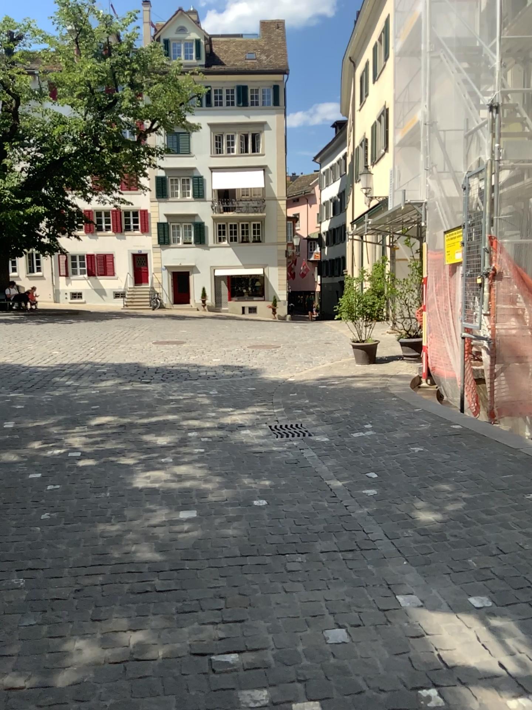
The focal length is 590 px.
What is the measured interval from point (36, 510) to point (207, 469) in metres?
1.32

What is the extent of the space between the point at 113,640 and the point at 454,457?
3121 millimetres

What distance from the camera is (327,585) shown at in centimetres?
280

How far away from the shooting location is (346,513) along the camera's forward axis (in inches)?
146

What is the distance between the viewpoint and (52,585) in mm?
2781

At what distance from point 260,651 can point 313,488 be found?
1.92m

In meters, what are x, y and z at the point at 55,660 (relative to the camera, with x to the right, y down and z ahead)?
(-0.80, 1.16, 2.22)

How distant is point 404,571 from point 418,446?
2.14 meters

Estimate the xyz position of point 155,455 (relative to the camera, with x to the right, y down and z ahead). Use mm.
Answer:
(-927, 844, 4879)

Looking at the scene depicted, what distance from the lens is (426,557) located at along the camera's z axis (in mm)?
3070

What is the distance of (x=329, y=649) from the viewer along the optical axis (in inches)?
90.2

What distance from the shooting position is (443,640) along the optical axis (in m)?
2.35

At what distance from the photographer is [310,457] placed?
485 cm

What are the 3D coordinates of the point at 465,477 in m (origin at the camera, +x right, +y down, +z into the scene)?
(1.42, 0.89, 4.22)

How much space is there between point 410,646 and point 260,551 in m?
1.03

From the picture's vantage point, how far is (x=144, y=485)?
4.16 meters

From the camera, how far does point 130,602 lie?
104 inches
